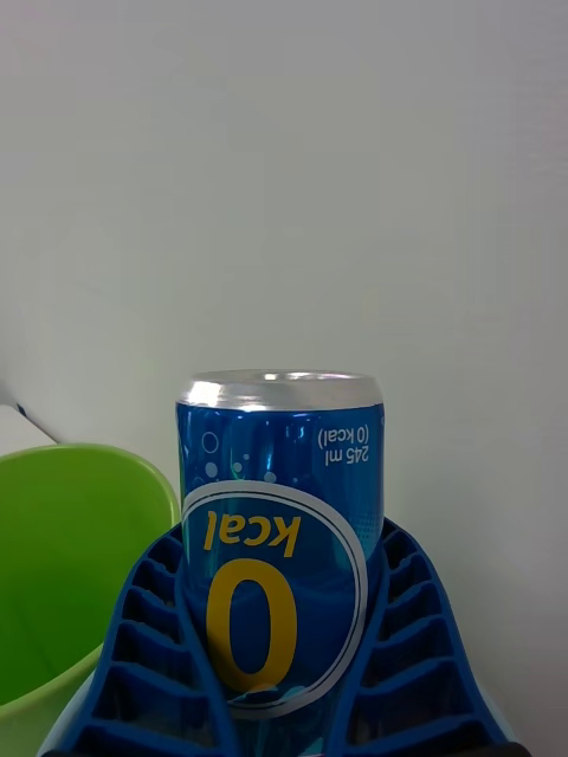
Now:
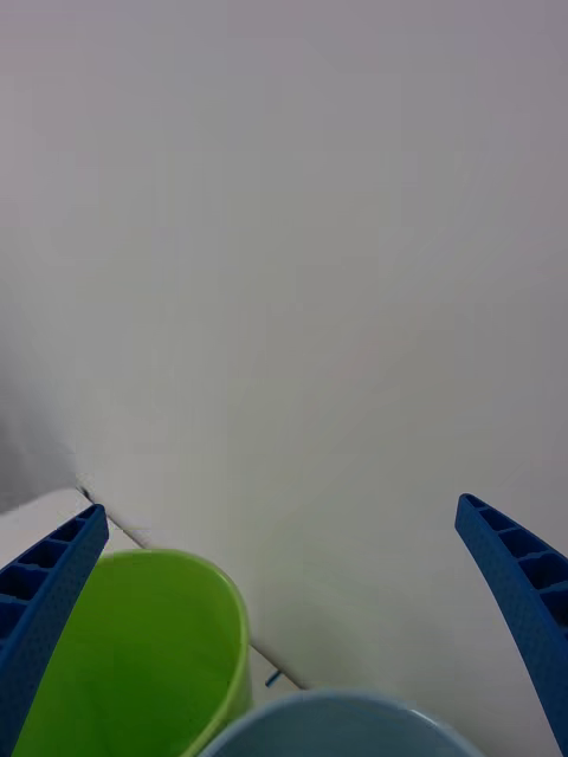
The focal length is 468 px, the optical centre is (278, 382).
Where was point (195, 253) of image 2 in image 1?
[118, 93]
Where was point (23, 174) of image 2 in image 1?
out of view
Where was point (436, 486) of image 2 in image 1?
[394, 364]
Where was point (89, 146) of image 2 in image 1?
out of view
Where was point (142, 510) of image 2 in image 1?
[76, 420]
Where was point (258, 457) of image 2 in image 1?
[197, 347]
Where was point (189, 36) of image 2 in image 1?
out of view
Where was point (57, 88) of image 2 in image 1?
out of view
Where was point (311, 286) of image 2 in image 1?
[257, 122]
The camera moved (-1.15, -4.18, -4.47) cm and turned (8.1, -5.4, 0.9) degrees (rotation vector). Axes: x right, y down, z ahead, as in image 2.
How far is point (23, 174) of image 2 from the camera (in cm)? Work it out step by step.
Match in image 1: out of view, so can't triangulate
Estimated depth ≈ 61.2 cm
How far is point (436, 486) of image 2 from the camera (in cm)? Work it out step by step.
Match in image 1: (394, 364)
Lens distortion: small
Corrected for the turn = (394, 364) rotated by (-8.1, 5.4, -0.9) degrees = (443, 429)
Disparity in y = 429 − 486 = -57 px
Pixels from centre = 429 − 382 = 47 px
Depth = (focal length × move down − pixels from centre × move ahead) ÷ disparity = (468 × (-4.18) − 47 × (-4.47)) ÷ (-57) = (-1956.24 − (-210.09)) ÷ (-57) = -1746.15 ÷ (-57) = 30.6 cm
